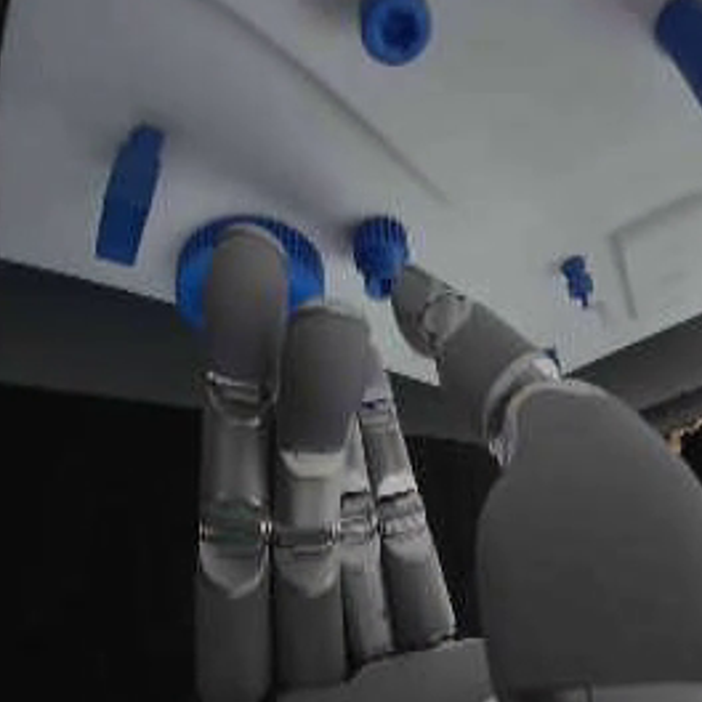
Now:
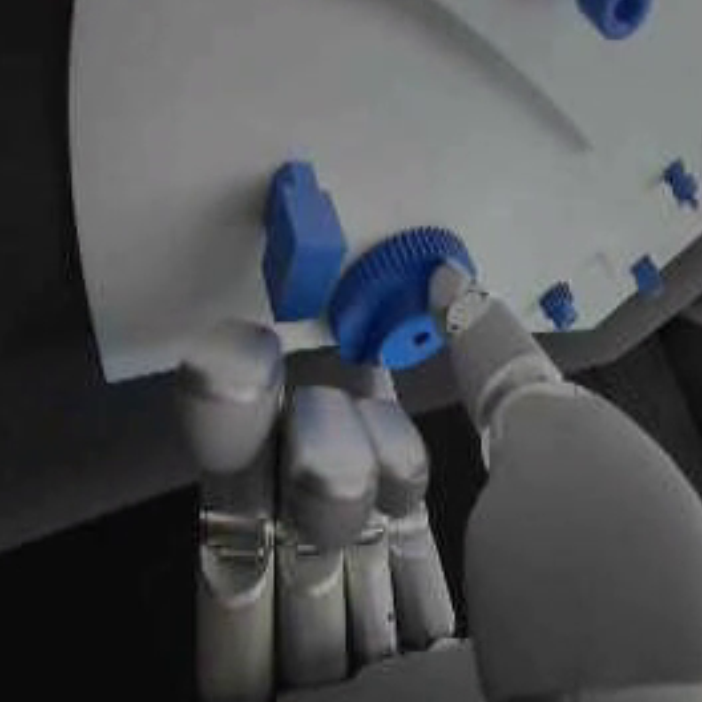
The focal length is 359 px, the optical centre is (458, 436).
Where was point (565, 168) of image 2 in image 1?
[432, 217]
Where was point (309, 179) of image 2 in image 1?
[153, 145]
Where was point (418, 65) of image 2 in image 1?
[260, 69]
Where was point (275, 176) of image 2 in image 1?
[132, 134]
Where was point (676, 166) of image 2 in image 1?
[576, 261]
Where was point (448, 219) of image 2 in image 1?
[302, 227]
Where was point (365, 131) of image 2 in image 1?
[212, 118]
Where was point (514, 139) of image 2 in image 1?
[367, 167]
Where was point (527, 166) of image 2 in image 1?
[386, 200]
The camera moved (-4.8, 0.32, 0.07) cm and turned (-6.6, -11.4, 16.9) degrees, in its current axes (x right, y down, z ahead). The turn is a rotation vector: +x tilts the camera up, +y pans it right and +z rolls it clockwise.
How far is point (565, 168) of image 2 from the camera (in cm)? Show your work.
In image 1: (432, 217)
Lens distortion: too large to triangulate
Depth ≈ 12.2 cm
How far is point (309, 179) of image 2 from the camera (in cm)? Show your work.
In image 1: (153, 145)
Lens distortion: too large to triangulate
Depth ≈ 7.2 cm
